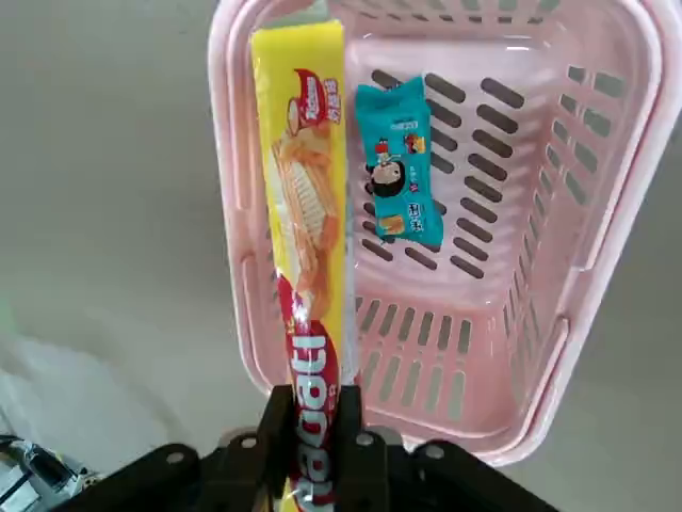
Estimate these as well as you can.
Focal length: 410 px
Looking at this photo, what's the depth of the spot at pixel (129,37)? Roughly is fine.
Roughly 37 centimetres from the viewpoint.
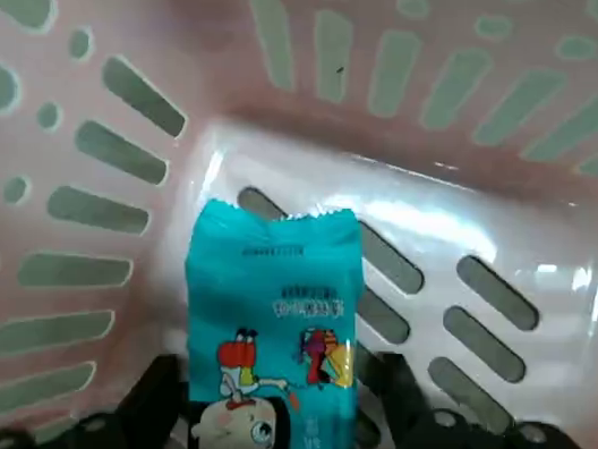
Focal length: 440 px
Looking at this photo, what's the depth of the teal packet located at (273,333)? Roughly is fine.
Roughly 12 centimetres from the viewpoint.
